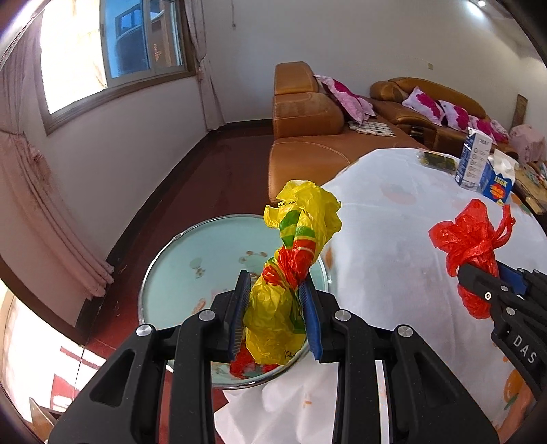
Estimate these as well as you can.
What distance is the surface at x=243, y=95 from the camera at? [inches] 86.5in.
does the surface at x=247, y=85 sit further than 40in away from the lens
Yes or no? Yes.
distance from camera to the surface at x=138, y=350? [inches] 2.0in.
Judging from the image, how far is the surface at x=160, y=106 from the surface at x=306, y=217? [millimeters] 1798mm.
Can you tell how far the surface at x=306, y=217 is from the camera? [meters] 0.109m.
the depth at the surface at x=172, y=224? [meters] 1.256m.
